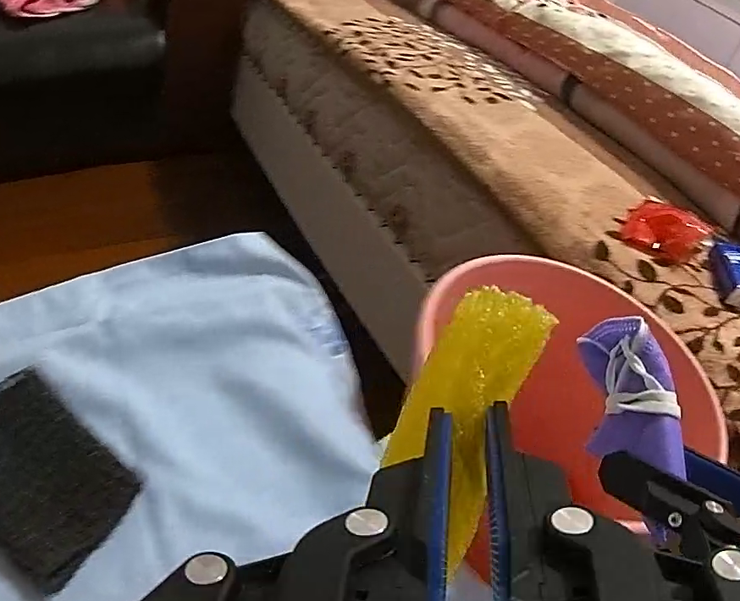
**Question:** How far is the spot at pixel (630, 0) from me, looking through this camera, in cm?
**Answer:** It's 236.0 centimeters away.

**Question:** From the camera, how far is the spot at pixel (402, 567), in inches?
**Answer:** I'd estimate 2.9 inches.

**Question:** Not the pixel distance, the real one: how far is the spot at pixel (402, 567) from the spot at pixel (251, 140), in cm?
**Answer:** Close to 120.6 centimeters.

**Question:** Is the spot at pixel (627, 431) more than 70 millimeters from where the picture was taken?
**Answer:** Yep

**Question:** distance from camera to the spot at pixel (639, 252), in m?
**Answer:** The depth is 0.461 meters.

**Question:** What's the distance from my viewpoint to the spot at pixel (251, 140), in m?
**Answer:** The camera is 1.168 meters from the spot at pixel (251, 140).

